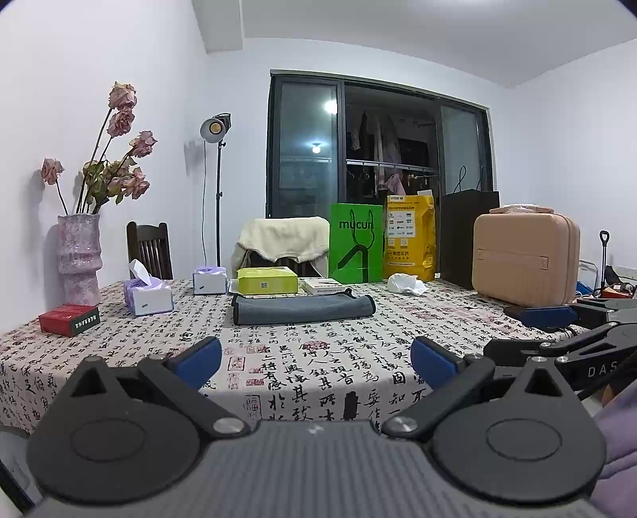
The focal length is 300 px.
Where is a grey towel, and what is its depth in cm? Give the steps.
Pixel: (313, 308)
Edge pixels: (233, 311), (374, 303)
Size in pixels = sqrt((374 - 233)**2 + (311 - 303)**2) = 141 px
Real size ~ 28.7 cm
Depth = focal length * real size / size in pixels = 300 * 28.7 / 141 = 61.1 cm
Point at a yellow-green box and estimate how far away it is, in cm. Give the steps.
Pixel: (277, 279)
Edge pixels: (237, 281), (297, 279)
Size in pixels = sqrt((297 - 237)**2 + (281 - 279)**2) = 60 px
Real size ~ 16.7 cm
Depth = focal length * real size / size in pixels = 300 * 16.7 / 60 = 83.5 cm
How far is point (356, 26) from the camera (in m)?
2.033
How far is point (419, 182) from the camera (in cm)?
338.9
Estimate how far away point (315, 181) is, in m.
2.487
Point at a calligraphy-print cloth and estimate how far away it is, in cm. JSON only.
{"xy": [343, 369], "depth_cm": 37.6}
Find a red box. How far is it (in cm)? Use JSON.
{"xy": [69, 319], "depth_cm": 39.6}
